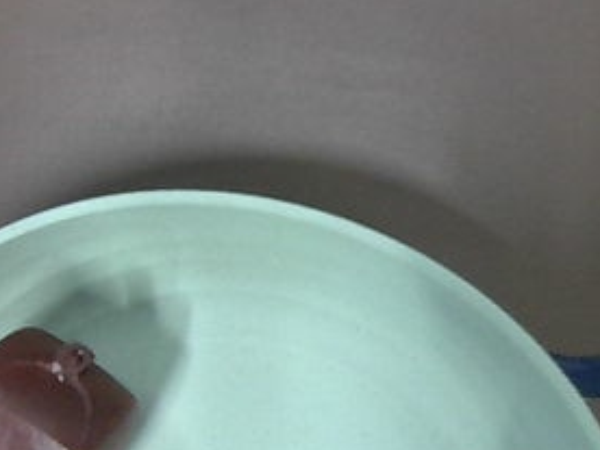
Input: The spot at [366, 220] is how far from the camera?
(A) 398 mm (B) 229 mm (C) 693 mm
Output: B
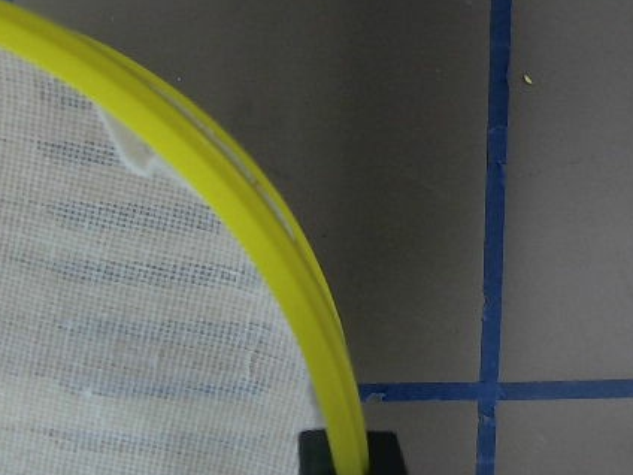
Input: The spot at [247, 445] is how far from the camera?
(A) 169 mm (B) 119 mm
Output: A
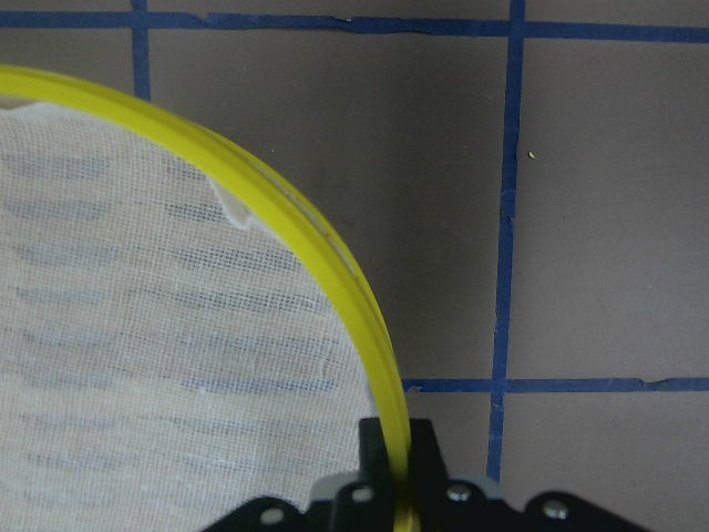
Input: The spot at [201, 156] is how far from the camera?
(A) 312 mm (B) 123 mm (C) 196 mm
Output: B
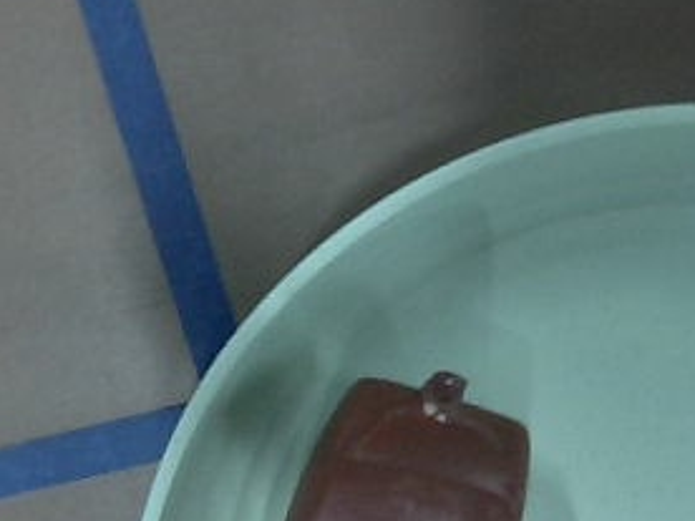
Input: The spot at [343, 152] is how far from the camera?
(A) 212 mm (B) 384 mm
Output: A
